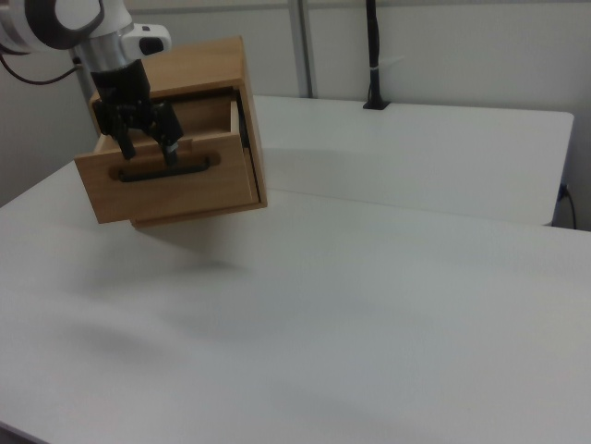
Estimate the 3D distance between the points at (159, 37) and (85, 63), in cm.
10.9
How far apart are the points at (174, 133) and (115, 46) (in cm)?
14.9
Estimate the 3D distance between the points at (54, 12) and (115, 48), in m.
0.119
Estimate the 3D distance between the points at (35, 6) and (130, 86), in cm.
18.2
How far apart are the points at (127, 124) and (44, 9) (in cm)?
24.2
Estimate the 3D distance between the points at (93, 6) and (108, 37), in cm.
5.9
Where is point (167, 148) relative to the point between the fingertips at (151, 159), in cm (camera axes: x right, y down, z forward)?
3.7, -1.2, -4.8
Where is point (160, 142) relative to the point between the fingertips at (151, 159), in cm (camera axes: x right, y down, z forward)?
2.7, -1.9, -5.6
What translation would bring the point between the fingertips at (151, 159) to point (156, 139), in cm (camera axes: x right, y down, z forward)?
2.2, -2.5, -5.7
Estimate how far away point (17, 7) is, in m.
0.648
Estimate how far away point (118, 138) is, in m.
0.905
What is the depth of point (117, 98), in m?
0.811
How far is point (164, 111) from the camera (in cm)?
82.8
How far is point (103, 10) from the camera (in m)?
0.739
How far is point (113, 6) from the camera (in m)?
0.750
